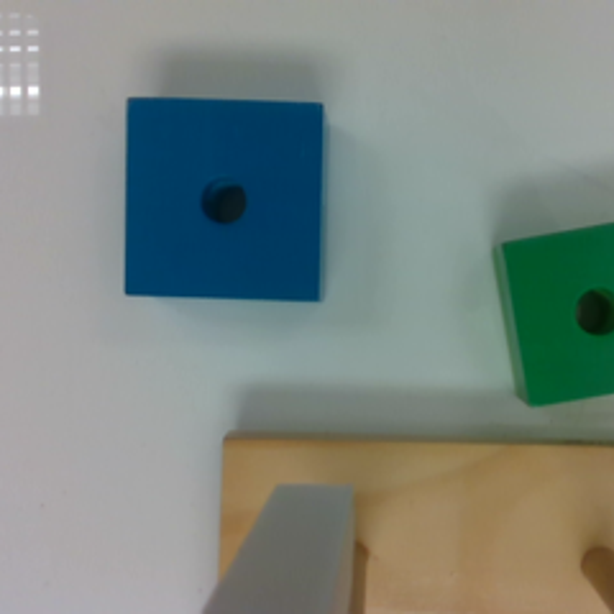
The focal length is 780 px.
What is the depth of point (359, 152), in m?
0.303
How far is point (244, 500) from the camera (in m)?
0.290
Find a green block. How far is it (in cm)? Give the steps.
Location: (592, 295)
Edges: (580, 228), (608, 392)
Apparent size = sqrt((608 - 580)**2 + (392 - 228)**2) = 166 px
Real size ~ 5.8 cm
Depth = focal length * real size / apparent size = 780 * 5.8 / 166 = 27.3 cm
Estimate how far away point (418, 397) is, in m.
0.305
